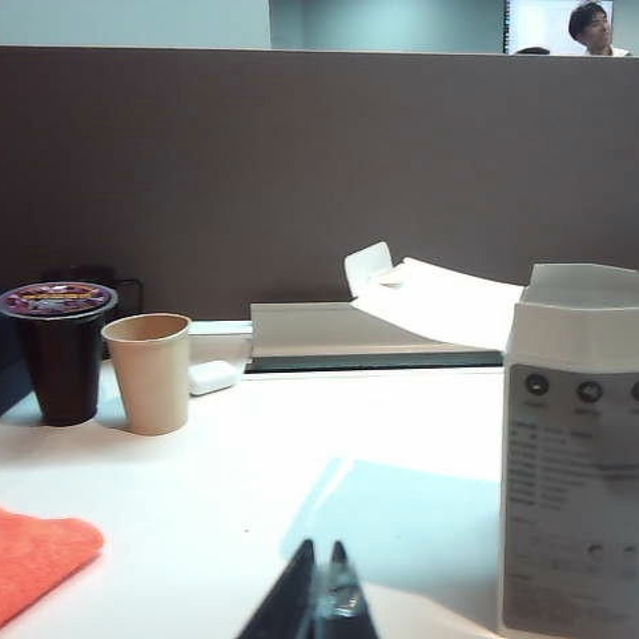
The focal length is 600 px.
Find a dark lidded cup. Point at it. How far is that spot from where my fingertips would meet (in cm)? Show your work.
Where the fingertips would meet: at (321, 563), depth ≈ 9.5 cm
Dark lidded cup: at (60, 349), depth ≈ 52.1 cm
Forward = object depth - fingertip depth = 52.1 - 9.5 = 42.6 cm
Right of the fingertips ≈ -26.5 cm
Down from the fingertips ≈ -1.4 cm
Total distance = √(forward² + right² + down²) = √(42.6² + (-26.5)² + (-1.4)²) = 50.2 cm
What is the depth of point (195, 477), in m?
0.48
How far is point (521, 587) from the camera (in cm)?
32.2
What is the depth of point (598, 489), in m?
0.29
